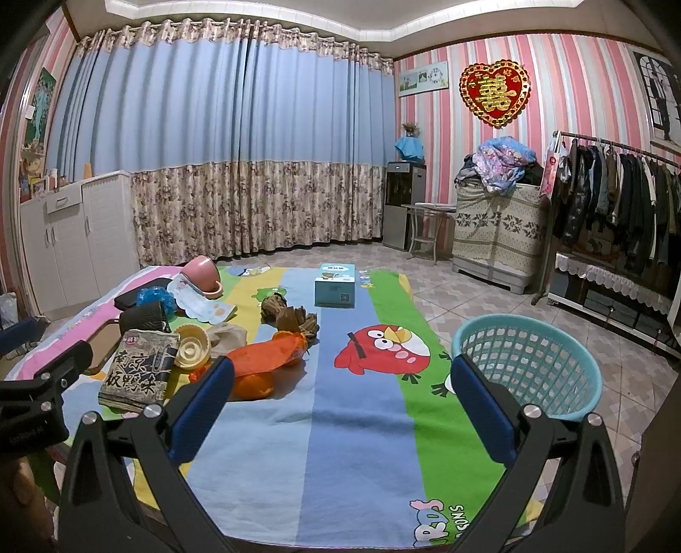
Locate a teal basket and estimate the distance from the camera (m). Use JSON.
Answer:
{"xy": [527, 366], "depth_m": 0.371}

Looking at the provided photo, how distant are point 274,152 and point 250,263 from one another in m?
1.134

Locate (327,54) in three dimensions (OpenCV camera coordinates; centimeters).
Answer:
(-15.3, -257.5, 217.7)

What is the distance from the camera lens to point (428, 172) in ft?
9.091

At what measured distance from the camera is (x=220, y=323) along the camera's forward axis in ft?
1.188

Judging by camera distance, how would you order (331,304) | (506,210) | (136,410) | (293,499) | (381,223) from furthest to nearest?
(381,223)
(506,210)
(331,304)
(136,410)
(293,499)

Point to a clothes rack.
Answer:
(617, 204)

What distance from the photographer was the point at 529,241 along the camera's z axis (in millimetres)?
1596

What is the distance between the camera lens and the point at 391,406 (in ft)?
0.784

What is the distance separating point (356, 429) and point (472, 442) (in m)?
0.109

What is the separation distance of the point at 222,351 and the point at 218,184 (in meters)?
2.267

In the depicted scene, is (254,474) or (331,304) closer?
(254,474)

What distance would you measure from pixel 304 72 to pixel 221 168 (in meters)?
1.399

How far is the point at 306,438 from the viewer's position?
196mm

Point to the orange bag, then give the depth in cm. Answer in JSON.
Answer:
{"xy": [264, 362], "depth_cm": 25.5}

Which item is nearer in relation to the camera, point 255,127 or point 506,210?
point 506,210

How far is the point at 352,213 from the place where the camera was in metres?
3.006

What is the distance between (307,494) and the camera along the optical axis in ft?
0.474

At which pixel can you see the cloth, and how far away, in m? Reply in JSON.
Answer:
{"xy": [358, 409], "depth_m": 0.235}

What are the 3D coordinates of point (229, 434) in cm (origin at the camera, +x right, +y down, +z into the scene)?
(-9.8, 13.7, 18.6)

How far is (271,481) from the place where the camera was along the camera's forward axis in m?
0.150
